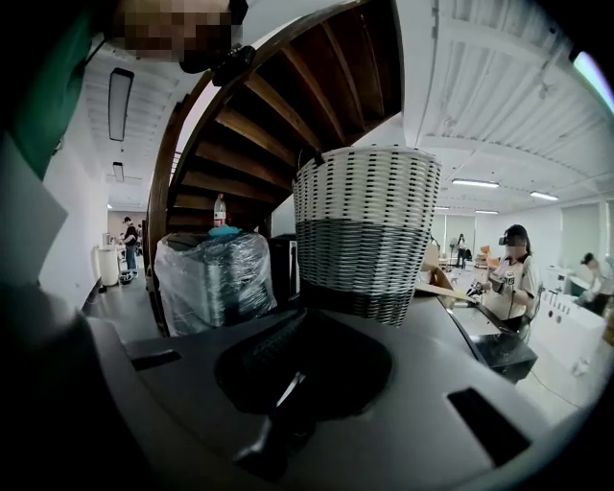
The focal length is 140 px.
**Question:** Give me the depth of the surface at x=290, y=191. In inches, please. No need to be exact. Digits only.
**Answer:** 73

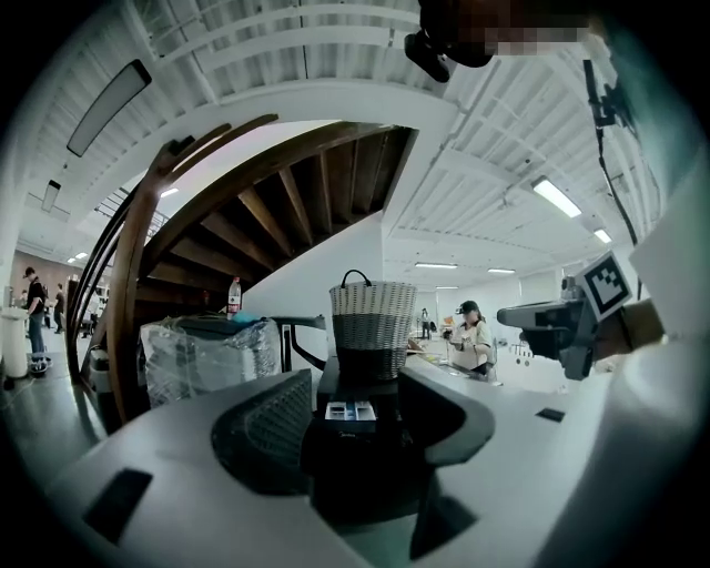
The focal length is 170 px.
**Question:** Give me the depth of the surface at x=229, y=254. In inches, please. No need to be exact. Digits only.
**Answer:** 55

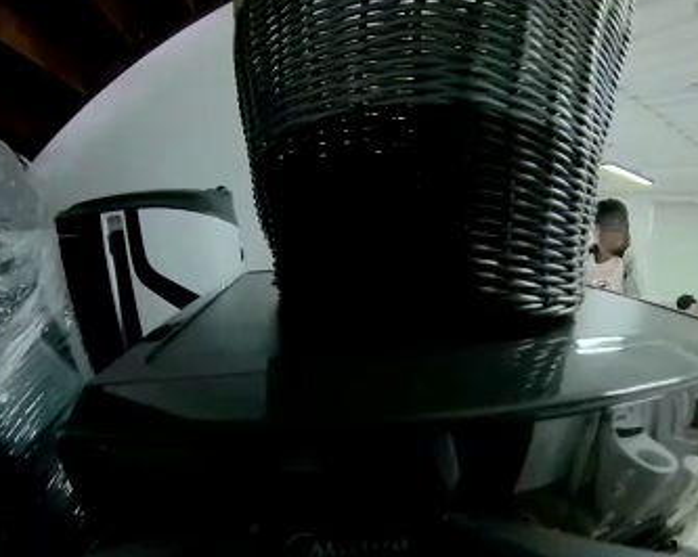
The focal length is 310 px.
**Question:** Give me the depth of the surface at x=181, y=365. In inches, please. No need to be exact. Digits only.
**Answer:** 5

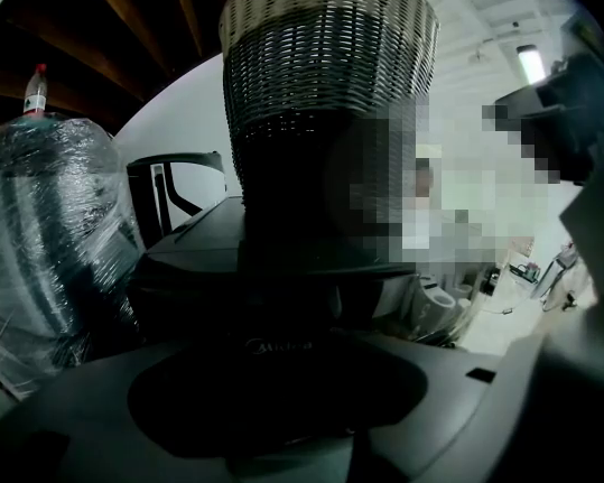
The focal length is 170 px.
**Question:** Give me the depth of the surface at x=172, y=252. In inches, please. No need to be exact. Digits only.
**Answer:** 4

